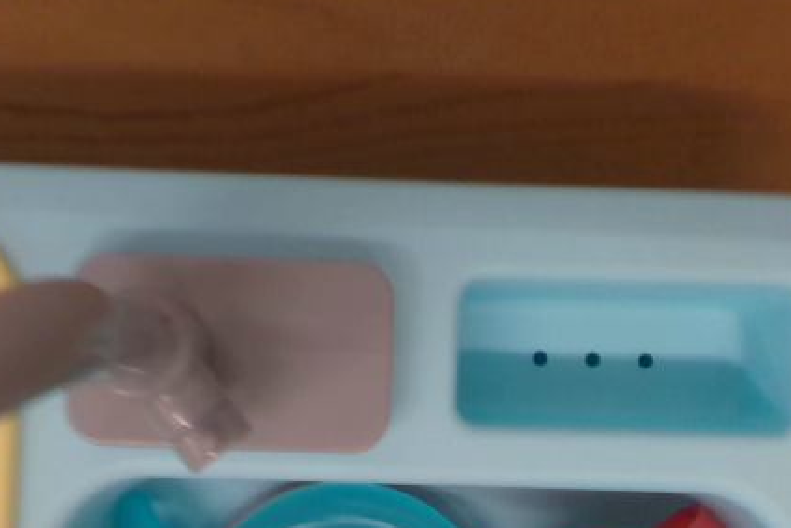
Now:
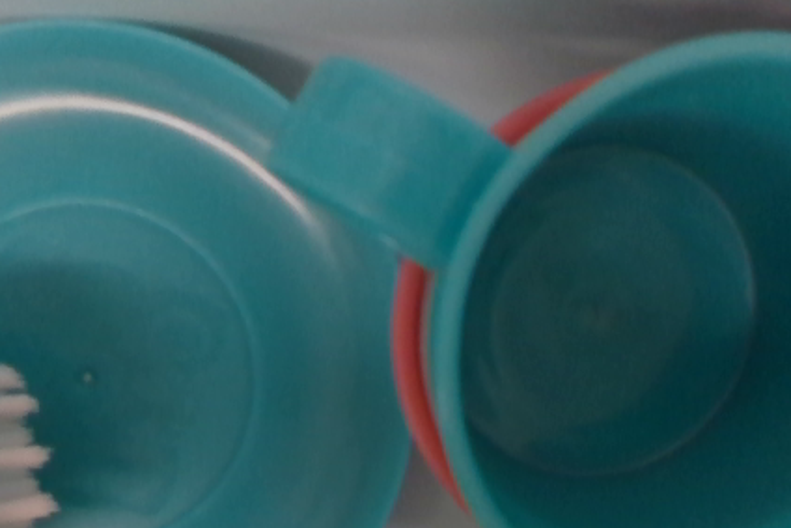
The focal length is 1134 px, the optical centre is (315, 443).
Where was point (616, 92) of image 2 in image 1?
out of view
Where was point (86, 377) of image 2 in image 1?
out of view
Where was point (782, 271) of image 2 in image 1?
out of view
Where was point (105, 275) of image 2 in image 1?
out of view
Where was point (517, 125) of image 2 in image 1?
out of view
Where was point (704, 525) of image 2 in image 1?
out of view
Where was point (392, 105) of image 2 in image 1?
out of view
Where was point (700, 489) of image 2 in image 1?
out of view
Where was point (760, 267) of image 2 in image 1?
out of view
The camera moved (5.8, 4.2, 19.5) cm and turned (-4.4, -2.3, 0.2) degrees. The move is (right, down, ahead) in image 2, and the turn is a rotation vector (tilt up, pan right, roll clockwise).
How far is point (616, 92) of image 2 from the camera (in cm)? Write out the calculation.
In image 1: out of view, so can't triangulate
Depth by eye ≈ 10.2 cm
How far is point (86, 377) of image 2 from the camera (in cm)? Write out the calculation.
In image 1: out of view, so can't triangulate
Depth by eye ≈ 17.1 cm
